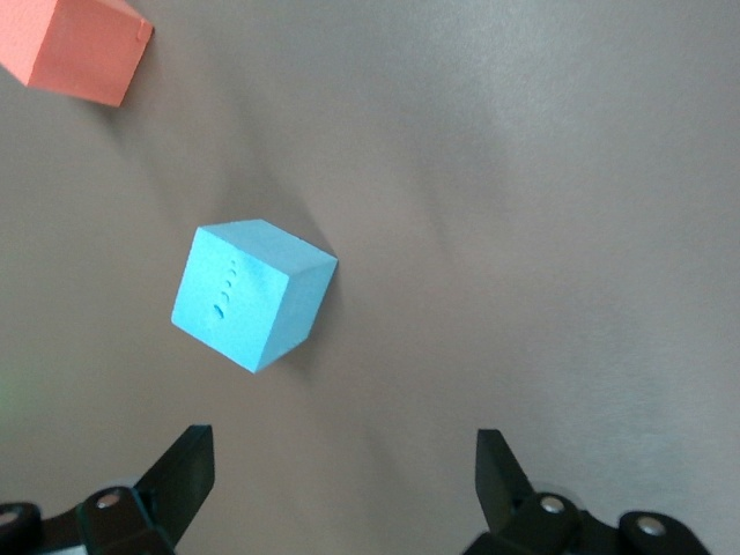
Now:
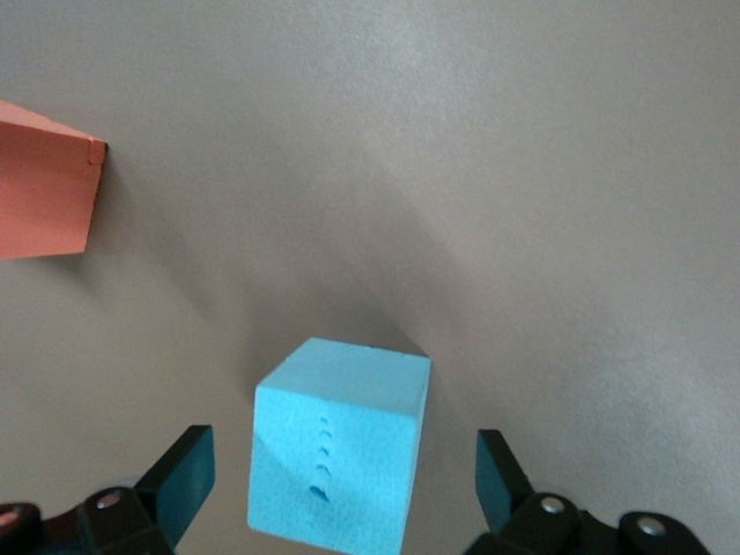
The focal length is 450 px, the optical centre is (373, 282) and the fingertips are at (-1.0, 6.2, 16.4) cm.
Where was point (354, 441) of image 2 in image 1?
[248, 281]
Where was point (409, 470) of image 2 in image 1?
[278, 310]
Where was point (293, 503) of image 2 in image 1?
[201, 312]
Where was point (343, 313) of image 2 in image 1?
[287, 209]
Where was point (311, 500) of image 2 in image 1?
[213, 313]
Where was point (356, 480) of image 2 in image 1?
[244, 307]
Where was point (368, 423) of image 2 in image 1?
[259, 271]
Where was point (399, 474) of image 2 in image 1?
[270, 309]
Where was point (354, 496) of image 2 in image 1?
[240, 318]
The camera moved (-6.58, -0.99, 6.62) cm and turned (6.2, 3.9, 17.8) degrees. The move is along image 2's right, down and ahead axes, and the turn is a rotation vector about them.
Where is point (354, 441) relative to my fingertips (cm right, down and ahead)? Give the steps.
In image 1: (248, 281)
Lens distortion: small
Corrected for the turn = (248, 281) rotated by (-6.2, -3.9, -17.8) degrees = (227, 374)
Shift in x = 227 - 354 = -127 px
Pixels from centre = 227 - 373 = -146 px
Depth = (focal length × move right - pixels from centre × move ahead) / shift = (450 × (-6.58) - (-146) × 6.62) / (-127) = (-2961 - (-966.52)) / (-127) = -1994.48 / (-127) = 15.7 cm
Right of the camera = (x - centre x) × depth / focal length = (354 - 373) × 15.7 / 450 = -0.7 cm
Down from the camera = (y - centre y) × depth / focal length = (441 - 282) × 15.7 / 450 = 5.5 cm
Offset = (right, down, depth) - fingertips = (-0.7, 5.5, 15.7) - (-1.0, 6.2, 16.4) = (0.3, -0.7, -0.7) cm
Between the fingers? yes
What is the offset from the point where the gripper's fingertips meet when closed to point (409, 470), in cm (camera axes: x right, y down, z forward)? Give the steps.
In image 1: (278, 310)
Lens distortion: small
Corrected for the turn = (278, 310) rotated by (-6.2, -3.9, -17.8) degrees = (265, 393)
Shift in x = 265 - 409 = -144 px
Pixels from centre = 265 - 373 = -108 px
Depth = (focal length × move right - pixels from centre × move ahead) / shift = (450 × (-6.58) - (-108) × 6.62) / (-144) = (-2961 - (-714.96)) / (-144) = -2246.04 / (-144) = 15.6 cm
Right of the camera = (x - centre x) × depth / focal length = (409 - 373) × 15.6 / 450 = 1.2 cm
Down from the camera = (y - centre y) × depth / focal length = (470 - 282) × 15.6 / 450 = 6.5 cm
Offset = (right, down, depth) - fingertips = (1.2, 6.5, 15.6) - (-1.0, 6.2, 16.4) = (2.2, 0.3, -0.8) cm
Between the fingers? maybe
